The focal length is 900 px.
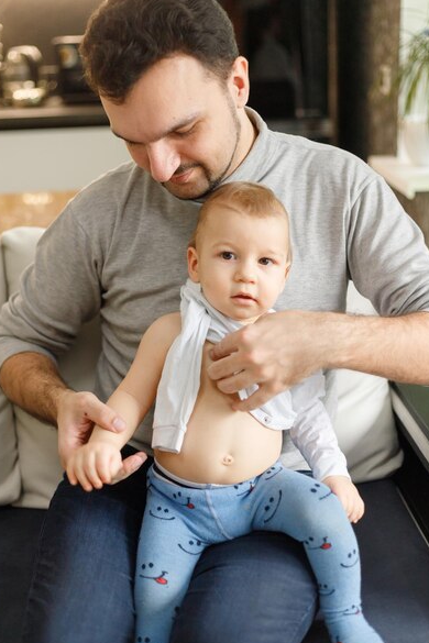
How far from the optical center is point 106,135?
4.01 meters

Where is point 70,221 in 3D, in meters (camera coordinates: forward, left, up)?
(1.65, 0.26, 0.18)

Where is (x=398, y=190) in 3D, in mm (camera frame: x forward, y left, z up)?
(3220, -660, 469)

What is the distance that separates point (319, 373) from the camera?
1.50m

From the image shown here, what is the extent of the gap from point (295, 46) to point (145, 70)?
8.87 ft

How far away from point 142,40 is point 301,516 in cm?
77

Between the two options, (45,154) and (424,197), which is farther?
(45,154)

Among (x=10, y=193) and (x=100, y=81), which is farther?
(x=10, y=193)

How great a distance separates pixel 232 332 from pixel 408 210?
219 cm

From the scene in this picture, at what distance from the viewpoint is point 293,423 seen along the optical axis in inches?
58.4

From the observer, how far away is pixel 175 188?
1534 millimetres

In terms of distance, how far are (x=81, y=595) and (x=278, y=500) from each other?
0.33 m

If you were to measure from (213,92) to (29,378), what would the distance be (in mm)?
602

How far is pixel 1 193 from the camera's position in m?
4.03

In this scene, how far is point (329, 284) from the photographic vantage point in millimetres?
1571

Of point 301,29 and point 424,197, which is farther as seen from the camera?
point 301,29

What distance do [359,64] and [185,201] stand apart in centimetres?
251

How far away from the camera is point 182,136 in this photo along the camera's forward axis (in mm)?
1466

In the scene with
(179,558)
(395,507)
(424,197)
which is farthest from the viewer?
(424,197)

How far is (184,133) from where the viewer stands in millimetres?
1463

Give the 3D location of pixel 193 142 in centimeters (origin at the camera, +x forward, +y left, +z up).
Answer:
(147, 4, 29)

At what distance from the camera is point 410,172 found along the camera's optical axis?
3003 millimetres

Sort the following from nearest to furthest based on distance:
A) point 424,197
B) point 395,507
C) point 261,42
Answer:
point 395,507 < point 424,197 < point 261,42
